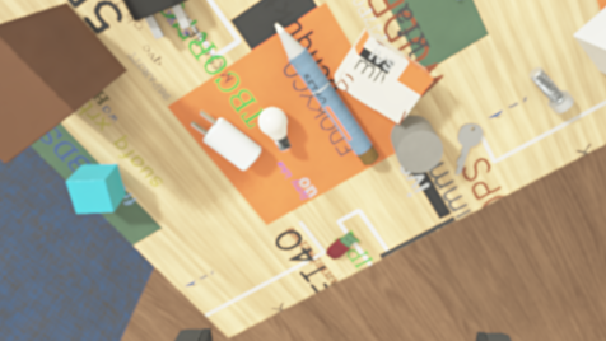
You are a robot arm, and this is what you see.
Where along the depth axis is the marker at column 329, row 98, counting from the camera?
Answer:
Roughly 15.3 in.
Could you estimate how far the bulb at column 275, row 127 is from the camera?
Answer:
Roughly 15.5 in.
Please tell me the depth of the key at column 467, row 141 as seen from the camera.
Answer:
Roughly 16.4 in.
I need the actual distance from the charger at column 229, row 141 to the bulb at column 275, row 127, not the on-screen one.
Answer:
Roughly 1.6 in.
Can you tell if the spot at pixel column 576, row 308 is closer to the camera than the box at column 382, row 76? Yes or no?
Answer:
No.
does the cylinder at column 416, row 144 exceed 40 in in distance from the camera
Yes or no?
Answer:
No.
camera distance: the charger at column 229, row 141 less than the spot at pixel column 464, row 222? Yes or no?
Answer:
Yes.
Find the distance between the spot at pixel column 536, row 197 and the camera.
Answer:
Roughly 46.0 in.
